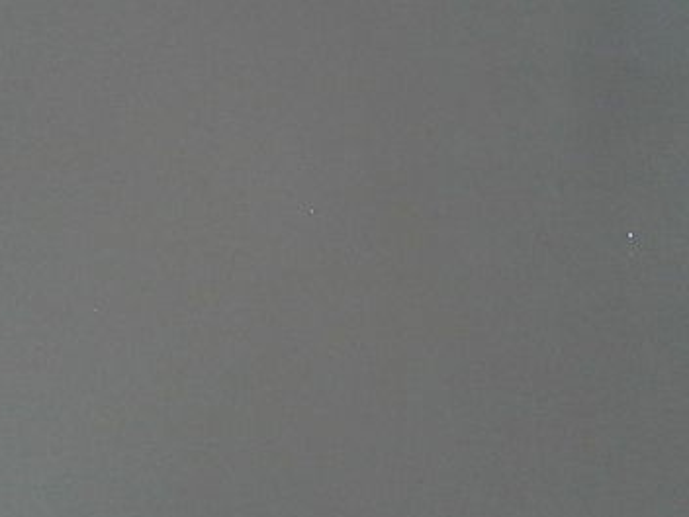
What distance is there between the surface at (x=413, y=130) and the surface at (x=145, y=324) (cm)? Digits only.
13.6
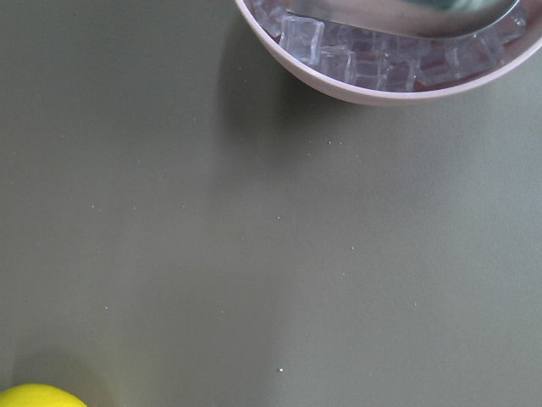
What distance is there between the surface at (x=193, y=226) and the surface at (x=156, y=357) (cm)? Digits only.
10.2
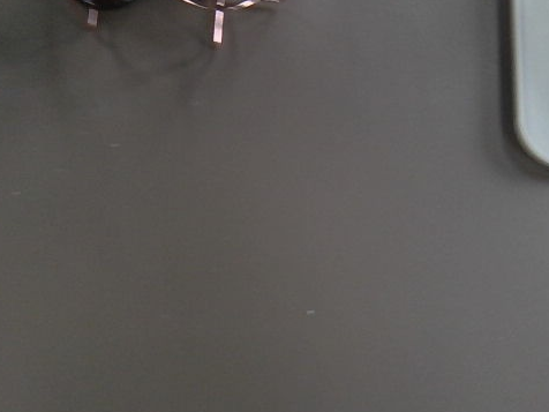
What distance is there between the surface at (x=10, y=145) and the surface at (x=114, y=4) (cm)? Digits only.
11.9
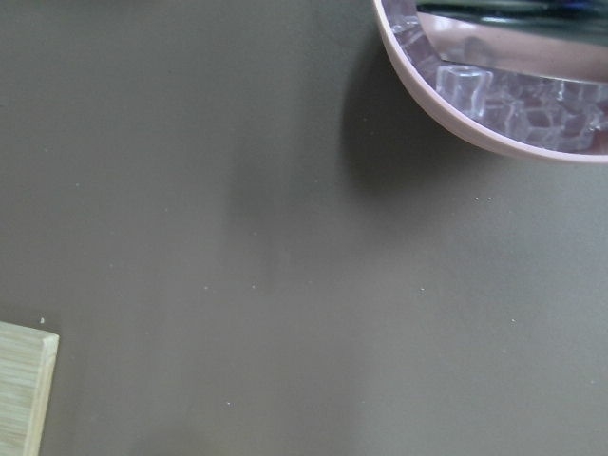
What distance is there between the surface at (x=95, y=73) and the surface at (x=54, y=35) (cm)? Digits only.
4.4
